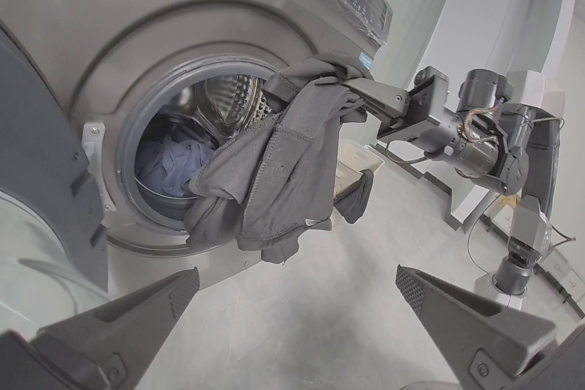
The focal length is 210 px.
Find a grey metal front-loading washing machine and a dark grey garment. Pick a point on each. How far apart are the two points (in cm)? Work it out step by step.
Grey metal front-loading washing machine: pixel (157, 44), depth ~ 17.1 cm
Dark grey garment: pixel (351, 205), depth ~ 81.7 cm
Gap in the image plane ~ 46.8 cm
Depth gap = 81.7 - 17.1 = 64.6 cm
Total distance = sqrt(gap in the image plane**2 + depth gap**2) = sqrt(46.8**2 + 64.6**2) = 79.8 cm
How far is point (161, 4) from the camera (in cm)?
14.4
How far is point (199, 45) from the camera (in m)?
0.203
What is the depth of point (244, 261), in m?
0.594
